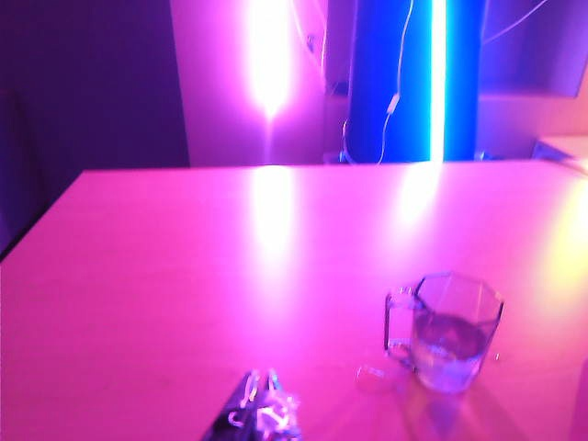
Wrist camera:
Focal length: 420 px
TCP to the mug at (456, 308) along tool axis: 28.0 cm
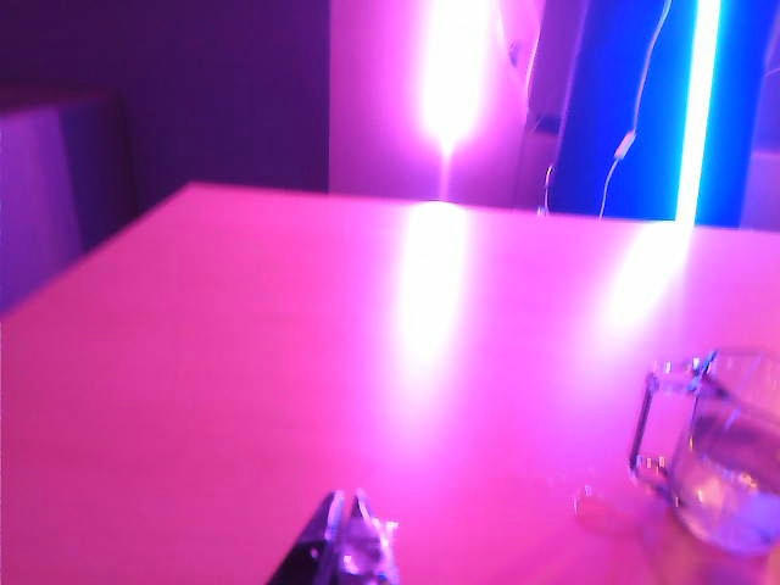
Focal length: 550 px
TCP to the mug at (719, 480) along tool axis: 15.9 cm
